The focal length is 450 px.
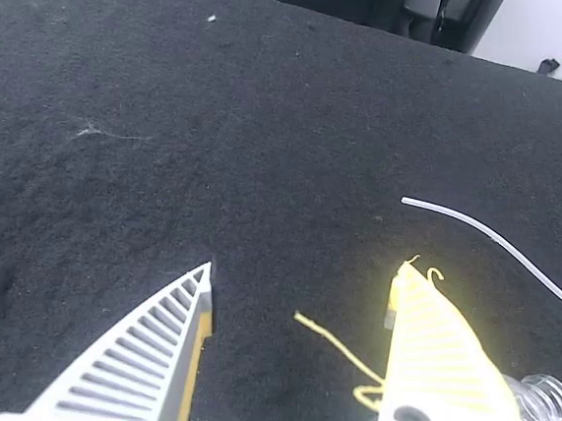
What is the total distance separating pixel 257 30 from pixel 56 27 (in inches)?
6.66

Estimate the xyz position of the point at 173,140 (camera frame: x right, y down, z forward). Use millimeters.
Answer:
(-71, -46, 294)

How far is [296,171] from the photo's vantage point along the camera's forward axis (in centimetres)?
30.0

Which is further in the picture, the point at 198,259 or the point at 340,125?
the point at 340,125

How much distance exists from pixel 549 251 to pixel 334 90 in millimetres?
198

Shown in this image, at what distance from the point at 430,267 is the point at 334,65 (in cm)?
20.7

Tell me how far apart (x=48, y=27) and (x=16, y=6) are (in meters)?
0.046

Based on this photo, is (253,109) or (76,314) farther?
(253,109)

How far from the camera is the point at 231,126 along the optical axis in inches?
12.45

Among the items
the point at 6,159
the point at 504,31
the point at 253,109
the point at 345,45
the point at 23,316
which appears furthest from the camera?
the point at 504,31

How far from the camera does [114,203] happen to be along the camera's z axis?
252 millimetres

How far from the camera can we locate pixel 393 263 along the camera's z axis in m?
0.262

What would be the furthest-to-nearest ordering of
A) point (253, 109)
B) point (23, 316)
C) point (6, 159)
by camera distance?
point (253, 109)
point (6, 159)
point (23, 316)

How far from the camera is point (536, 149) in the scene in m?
0.370

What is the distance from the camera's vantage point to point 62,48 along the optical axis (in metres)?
0.341

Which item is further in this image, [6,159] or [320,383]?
[6,159]

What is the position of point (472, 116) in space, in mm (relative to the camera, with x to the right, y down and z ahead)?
(162, -79, 384)

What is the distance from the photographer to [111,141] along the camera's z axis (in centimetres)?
28.5

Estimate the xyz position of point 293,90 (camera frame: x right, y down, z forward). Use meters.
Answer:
(0.010, -0.097, 0.360)

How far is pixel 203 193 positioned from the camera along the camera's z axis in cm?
26.9

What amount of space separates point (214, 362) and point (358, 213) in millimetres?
132

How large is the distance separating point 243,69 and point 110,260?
0.207m

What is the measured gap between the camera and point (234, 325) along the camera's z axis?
217 mm
